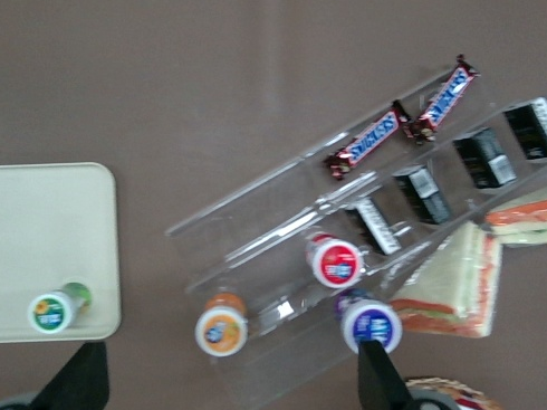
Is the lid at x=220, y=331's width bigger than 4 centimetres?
Yep.
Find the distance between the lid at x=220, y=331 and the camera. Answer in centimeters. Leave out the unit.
48.7
